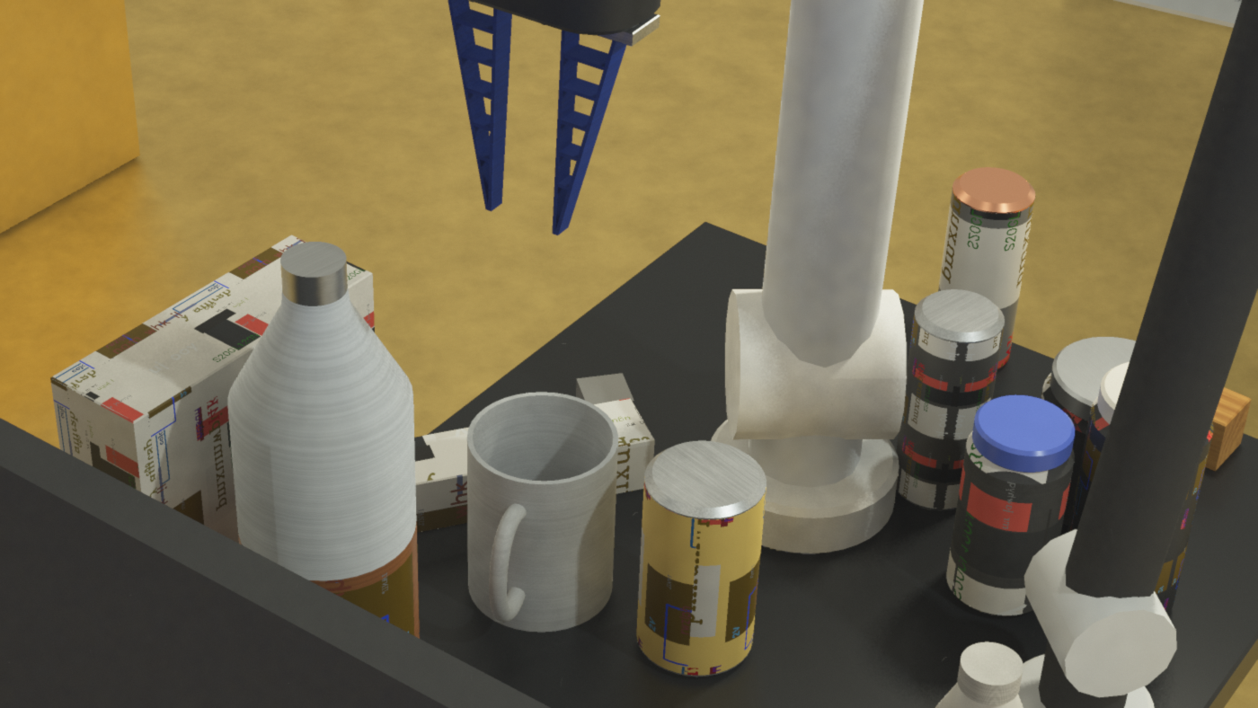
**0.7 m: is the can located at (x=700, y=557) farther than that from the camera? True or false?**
True.

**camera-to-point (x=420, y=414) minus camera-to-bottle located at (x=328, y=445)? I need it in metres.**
About 1.41 m.

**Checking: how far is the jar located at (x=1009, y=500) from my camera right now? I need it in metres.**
About 1.27 m.

